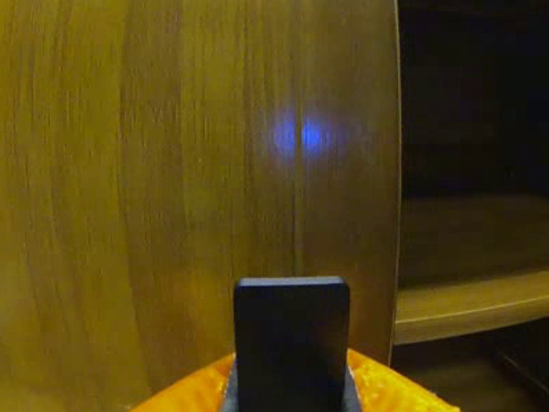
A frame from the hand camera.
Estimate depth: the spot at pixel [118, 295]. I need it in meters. 0.148
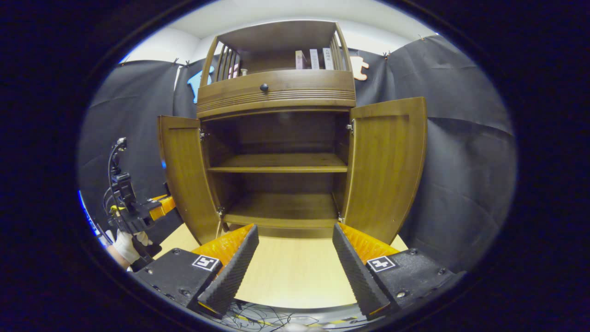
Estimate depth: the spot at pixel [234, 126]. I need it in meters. 0.744
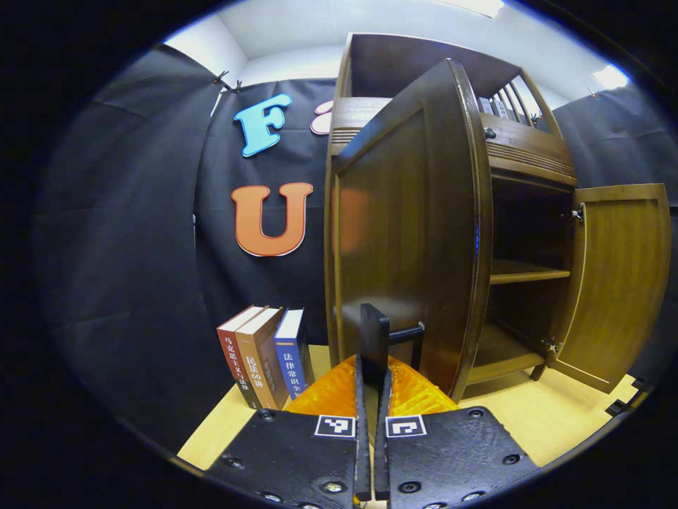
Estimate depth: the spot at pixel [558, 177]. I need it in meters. 0.286
